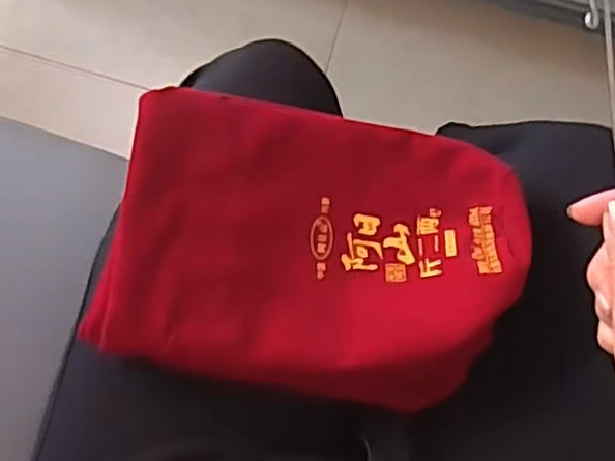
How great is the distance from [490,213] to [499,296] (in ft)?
0.189

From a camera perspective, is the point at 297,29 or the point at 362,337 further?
the point at 297,29

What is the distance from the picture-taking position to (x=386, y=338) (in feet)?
1.282

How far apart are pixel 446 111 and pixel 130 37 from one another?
0.433 meters

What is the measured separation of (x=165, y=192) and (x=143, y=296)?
5.7cm

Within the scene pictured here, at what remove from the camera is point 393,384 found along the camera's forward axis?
39.0 cm

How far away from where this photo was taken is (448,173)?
0.429m

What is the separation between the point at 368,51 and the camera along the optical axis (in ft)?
3.213

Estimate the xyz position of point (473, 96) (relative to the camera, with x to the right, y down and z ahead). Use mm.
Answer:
(223, -179, 960)

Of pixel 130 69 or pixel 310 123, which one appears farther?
pixel 130 69

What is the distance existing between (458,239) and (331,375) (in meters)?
0.108

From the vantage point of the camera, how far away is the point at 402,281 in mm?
404

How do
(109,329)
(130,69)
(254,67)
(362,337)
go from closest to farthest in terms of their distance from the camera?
1. (109,329)
2. (362,337)
3. (254,67)
4. (130,69)

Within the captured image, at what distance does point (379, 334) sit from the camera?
0.391m

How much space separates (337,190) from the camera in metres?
0.417

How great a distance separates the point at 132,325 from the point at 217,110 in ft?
0.421

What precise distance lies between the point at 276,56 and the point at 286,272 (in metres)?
0.184

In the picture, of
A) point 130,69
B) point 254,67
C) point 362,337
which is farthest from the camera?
point 130,69

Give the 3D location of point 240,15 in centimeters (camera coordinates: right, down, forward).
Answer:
(-9.0, -28.9, 96.6)

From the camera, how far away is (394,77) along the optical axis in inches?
38.51

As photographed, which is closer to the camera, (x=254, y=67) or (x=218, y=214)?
(x=218, y=214)

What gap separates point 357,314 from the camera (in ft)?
1.294

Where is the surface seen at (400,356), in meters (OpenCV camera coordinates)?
(0.051, 0.069, 0.389)
